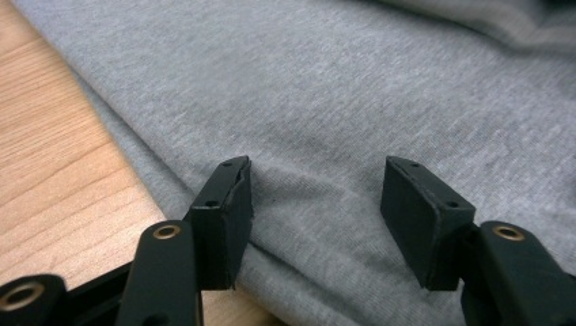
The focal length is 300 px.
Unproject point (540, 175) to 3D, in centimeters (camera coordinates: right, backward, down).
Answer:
(8.0, -9.2, 0.4)

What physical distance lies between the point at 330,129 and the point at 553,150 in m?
0.072

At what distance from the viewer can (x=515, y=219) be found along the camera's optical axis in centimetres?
8.8

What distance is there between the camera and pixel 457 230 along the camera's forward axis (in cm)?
6.5

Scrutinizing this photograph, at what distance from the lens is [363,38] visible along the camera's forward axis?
0.125m

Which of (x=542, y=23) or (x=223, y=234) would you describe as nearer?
(x=223, y=234)

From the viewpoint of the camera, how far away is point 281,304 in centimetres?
8.1

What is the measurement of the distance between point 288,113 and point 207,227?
5.6 centimetres

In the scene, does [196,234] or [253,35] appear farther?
[253,35]

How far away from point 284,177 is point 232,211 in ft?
0.092

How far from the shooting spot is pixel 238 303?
0.281ft

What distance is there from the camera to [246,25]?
0.458 ft

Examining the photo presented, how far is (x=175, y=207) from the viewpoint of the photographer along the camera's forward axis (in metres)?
0.094

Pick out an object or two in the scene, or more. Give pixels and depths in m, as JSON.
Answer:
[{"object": "flat cloth", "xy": [340, 95], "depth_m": 0.109}]

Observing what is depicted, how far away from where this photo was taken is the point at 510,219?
0.088 metres

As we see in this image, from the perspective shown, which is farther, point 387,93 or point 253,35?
point 253,35

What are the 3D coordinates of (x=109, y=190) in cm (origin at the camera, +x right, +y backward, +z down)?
(-7.0, -11.5, 1.1)

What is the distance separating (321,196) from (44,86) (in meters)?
0.141
